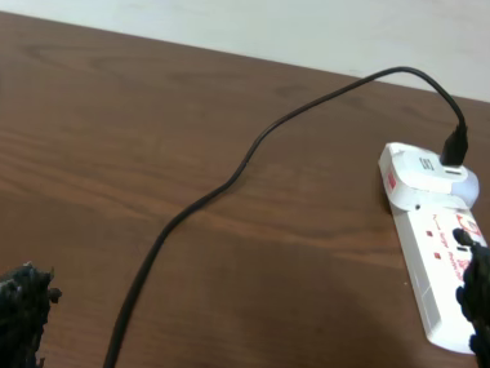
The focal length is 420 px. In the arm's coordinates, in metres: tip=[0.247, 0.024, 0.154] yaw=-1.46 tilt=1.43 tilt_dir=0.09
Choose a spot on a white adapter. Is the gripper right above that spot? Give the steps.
White adapter: pixel (431, 190)
Going straight down, the gripper lands: below the image
Gap right in the image ≈ 0.162 m
Gap up in the image ≈ 0.195 m
Image right, in the arm's axes = (cos(yaw), sin(yaw)) = (cos(-1.46), sin(-1.46)) = (0.111, -0.994)
Image up, in the arm's axes = (-sin(yaw), cos(yaw)) = (0.994, 0.111)
Move = gap right · image right + gap up · image up = 0.162 · (0.111, -0.994) + 0.195 · (0.994, 0.111) = (0.212, -0.139) m
Goal = tip + move = (0.247, 0.024) + (0.212, -0.139) = (0.459, -0.115) m
Length of the move = √(0.212² + (-0.139)²) = 0.254 m
Lined up (within 0.02 m)? 0.254 ≥ 0.02, so no
